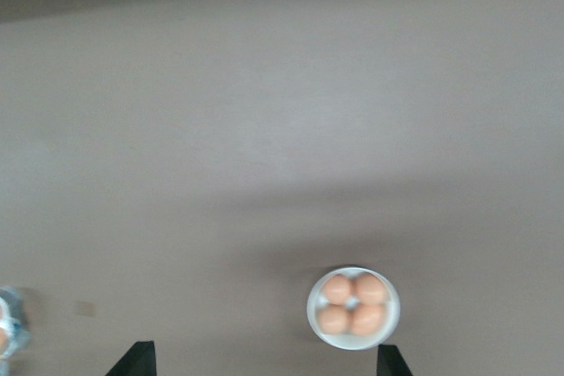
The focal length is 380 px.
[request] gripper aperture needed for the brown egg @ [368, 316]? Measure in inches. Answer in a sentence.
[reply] The brown egg @ [368, 316] is approximately 1.8 inches in width.
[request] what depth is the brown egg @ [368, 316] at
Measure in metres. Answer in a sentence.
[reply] Seen from the camera, the brown egg @ [368, 316] lies at a depth of 0.510 metres.
